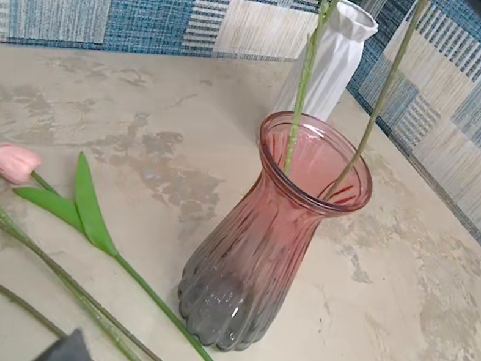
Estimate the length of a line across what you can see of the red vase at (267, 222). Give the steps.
True span: about 22.3 cm
Edge pixels: (187, 325), (338, 132)
Span in pixels = sqrt((338 - 187)^2 + (325 - 132)^2) = 245 px
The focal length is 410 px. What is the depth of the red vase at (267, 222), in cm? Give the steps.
Distance from the camera = focal length * true span / span in pixels = 410 * 22.3 / 245 = 37.3 cm
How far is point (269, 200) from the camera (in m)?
0.314
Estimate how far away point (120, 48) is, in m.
0.688
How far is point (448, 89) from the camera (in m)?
0.838
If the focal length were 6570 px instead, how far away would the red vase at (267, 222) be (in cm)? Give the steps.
Distance from the camera = focal length * true span / span in pixels = 6570 * 22.3 / 245 = 598.0 cm
